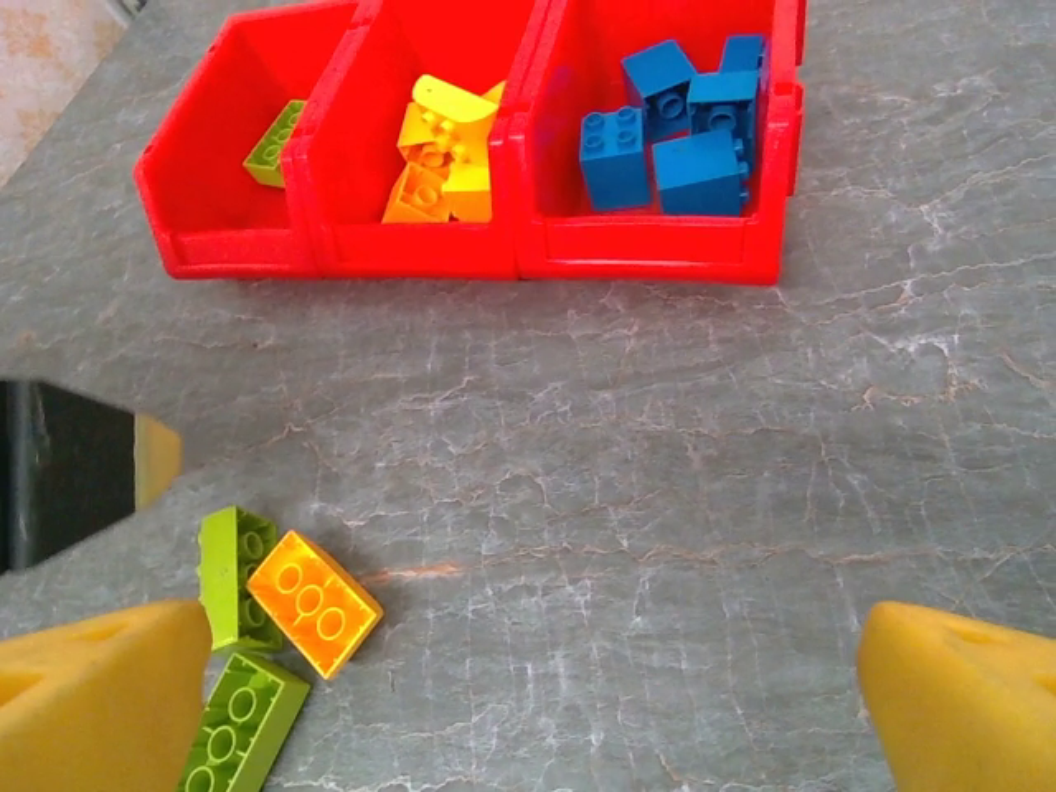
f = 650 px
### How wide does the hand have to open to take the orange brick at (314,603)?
3.5 centimetres

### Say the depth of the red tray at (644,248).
28.9 centimetres

